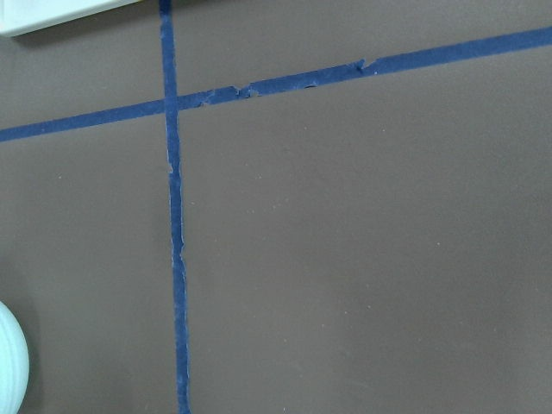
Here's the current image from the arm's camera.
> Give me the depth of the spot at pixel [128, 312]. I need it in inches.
11.1in
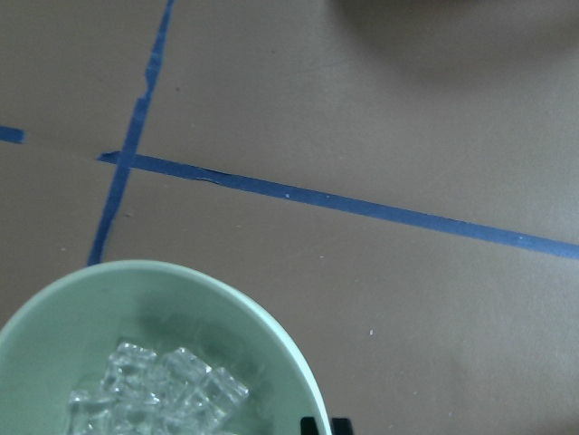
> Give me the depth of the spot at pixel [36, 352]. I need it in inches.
7.5in
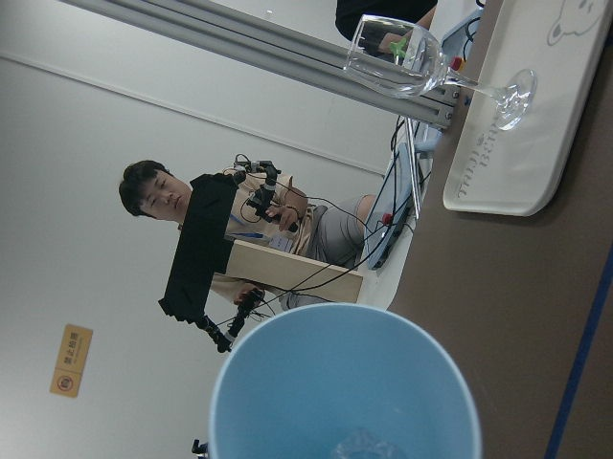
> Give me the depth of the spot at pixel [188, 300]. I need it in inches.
50.4in
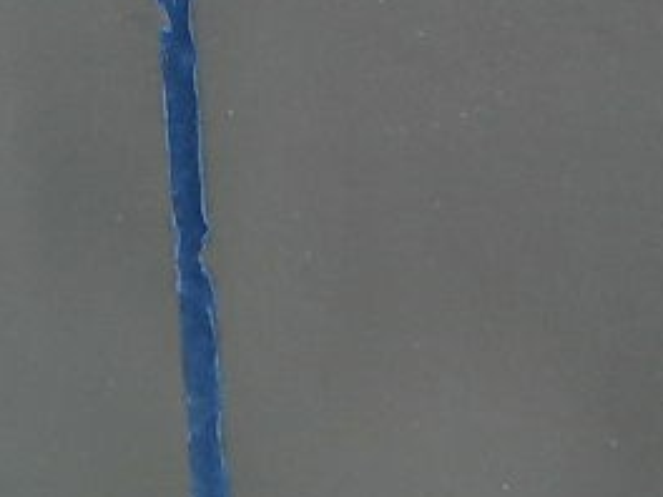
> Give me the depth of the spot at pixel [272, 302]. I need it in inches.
11.0in
